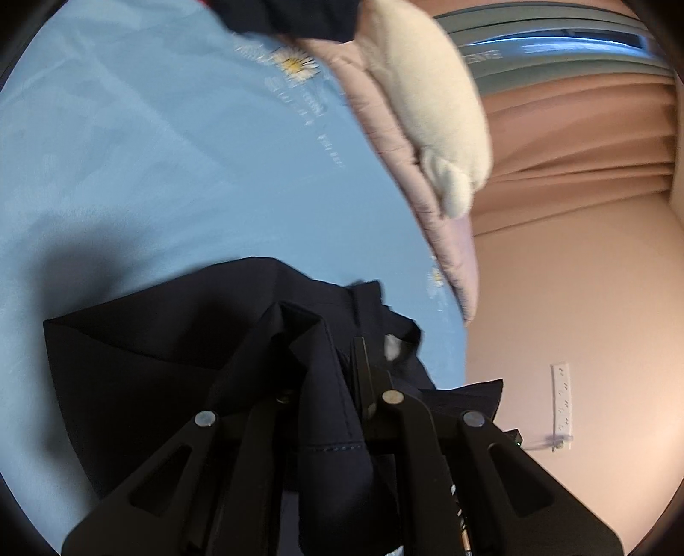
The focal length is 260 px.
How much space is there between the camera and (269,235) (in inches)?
7.43

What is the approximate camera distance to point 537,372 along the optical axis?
91.3 centimetres

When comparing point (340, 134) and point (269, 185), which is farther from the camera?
point (340, 134)

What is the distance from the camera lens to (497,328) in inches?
44.39

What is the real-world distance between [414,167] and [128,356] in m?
0.518

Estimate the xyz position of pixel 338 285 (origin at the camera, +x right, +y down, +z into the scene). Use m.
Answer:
(-0.006, 0.005, 0.253)

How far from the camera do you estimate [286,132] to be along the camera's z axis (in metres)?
0.231

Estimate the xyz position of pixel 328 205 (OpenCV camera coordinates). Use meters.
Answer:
(-0.017, -0.079, 0.271)

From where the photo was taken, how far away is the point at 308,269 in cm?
21.9

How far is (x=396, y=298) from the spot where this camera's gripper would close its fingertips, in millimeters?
260

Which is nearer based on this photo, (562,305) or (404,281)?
(404,281)

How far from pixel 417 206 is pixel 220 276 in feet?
1.573

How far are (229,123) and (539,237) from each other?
1.540 meters

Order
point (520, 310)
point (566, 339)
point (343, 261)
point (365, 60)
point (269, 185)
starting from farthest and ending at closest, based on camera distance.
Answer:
1. point (520, 310)
2. point (566, 339)
3. point (365, 60)
4. point (343, 261)
5. point (269, 185)

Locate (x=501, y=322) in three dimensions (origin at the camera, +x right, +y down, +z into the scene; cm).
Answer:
(77.5, 20.9, 112.8)

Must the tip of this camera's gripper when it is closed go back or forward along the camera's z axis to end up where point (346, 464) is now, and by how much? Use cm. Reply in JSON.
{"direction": "back", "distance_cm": 7.6}

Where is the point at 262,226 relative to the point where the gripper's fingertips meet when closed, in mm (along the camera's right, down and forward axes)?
(-60, -74, 54)

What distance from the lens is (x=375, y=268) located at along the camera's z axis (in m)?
0.335

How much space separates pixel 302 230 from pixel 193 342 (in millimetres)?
137

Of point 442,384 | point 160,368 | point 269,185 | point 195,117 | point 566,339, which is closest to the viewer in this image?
point 160,368

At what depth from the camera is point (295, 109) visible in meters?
0.251

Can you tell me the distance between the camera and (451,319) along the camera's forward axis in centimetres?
69.8

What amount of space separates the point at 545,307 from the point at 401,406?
1.352 metres

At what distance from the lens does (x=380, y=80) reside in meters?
0.350

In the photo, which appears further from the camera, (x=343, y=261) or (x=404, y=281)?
(x=404, y=281)

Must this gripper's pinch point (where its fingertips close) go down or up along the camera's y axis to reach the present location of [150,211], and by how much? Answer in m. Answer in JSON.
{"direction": "up", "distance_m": 0.072}

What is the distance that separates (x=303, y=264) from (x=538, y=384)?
48.48 inches
